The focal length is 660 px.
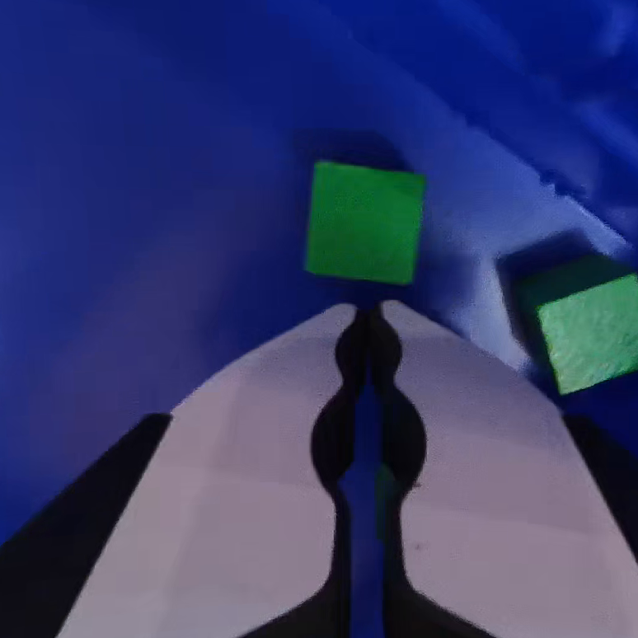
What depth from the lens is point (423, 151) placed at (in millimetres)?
137

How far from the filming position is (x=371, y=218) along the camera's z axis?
0.12 m

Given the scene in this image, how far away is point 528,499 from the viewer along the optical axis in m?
0.08

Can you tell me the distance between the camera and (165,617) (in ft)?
0.22
